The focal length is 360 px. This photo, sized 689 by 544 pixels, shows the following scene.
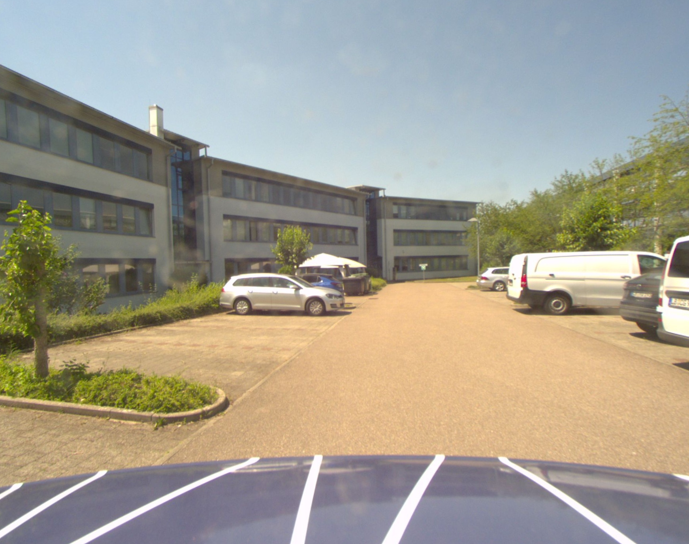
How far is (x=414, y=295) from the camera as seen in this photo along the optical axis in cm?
2135

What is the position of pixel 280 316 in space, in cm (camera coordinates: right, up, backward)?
(-241, -164, -1304)

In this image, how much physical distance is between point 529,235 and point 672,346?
28.1 metres

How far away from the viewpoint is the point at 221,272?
25.4 meters

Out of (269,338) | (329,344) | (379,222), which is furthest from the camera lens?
(379,222)

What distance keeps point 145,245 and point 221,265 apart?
6312 millimetres

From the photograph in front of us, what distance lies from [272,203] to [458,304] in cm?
1884

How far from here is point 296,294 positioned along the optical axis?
480 inches

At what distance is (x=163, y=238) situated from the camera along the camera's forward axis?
21030 mm

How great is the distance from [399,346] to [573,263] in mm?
6572

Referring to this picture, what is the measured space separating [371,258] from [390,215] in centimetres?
588

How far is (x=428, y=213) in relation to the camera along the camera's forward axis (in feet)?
151

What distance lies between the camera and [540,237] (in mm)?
34090

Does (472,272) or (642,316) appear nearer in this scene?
(642,316)

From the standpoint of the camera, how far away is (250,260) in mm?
27562

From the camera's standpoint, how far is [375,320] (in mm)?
11672

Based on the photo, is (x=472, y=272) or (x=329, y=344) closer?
(x=329, y=344)

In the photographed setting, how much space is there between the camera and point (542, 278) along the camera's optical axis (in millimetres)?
11037

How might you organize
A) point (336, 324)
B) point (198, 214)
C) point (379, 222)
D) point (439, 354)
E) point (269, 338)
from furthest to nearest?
point (379, 222) > point (198, 214) > point (336, 324) > point (269, 338) > point (439, 354)

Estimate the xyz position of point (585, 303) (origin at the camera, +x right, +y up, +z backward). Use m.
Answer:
(6.85, -0.92, -10.84)

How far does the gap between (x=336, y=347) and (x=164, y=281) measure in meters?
17.1

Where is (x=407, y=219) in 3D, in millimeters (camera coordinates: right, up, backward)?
(7459, 6285, -44262)

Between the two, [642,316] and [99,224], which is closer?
[642,316]
